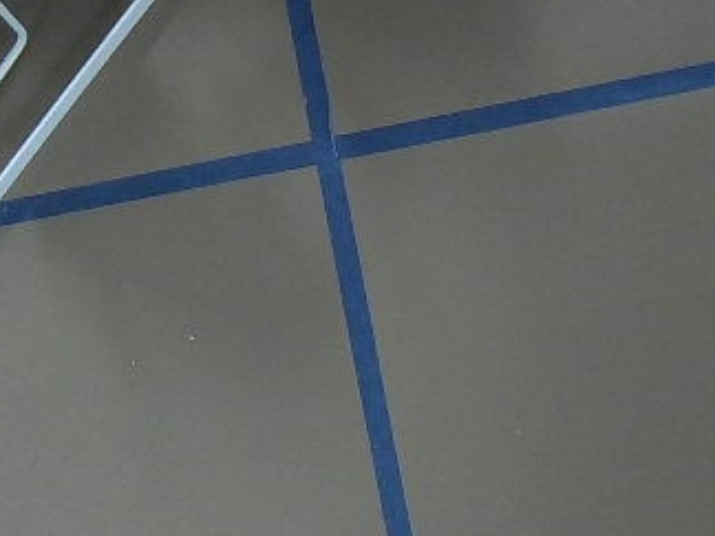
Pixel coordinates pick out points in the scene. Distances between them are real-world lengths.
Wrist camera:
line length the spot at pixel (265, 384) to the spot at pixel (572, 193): 14.3 cm
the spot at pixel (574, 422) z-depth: 40.9 cm
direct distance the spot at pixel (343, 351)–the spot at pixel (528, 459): 8.5 cm
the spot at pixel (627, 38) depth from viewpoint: 40.7 cm
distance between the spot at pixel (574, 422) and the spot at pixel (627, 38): 15.2 cm
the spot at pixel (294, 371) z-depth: 40.9 cm
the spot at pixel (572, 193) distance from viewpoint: 40.8 cm
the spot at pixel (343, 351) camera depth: 40.9 cm
